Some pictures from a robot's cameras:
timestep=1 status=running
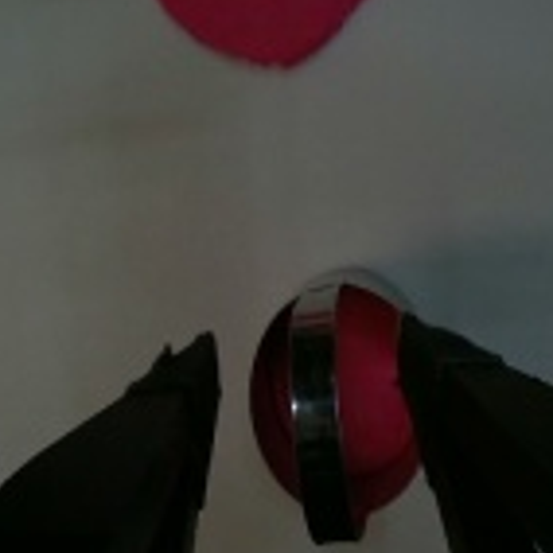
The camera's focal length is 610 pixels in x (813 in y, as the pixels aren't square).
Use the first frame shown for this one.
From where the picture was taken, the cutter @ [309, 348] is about 14.5 centimeters away.
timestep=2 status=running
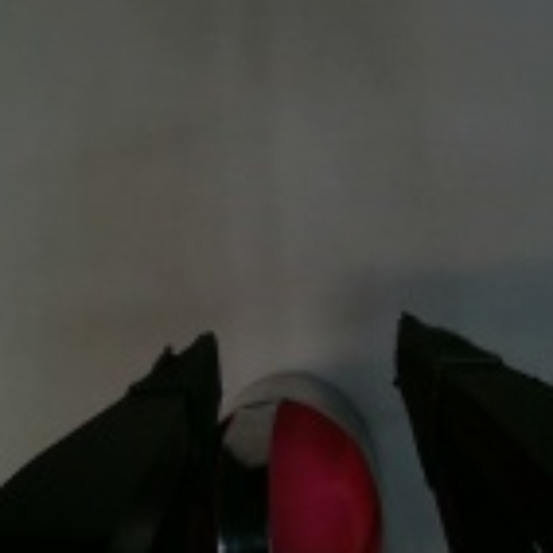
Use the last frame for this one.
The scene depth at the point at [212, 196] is 19.3 centimeters.
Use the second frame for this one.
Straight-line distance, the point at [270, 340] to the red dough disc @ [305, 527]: 5.2 centimeters.
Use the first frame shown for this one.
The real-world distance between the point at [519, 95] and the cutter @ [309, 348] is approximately 10.1 centimeters.
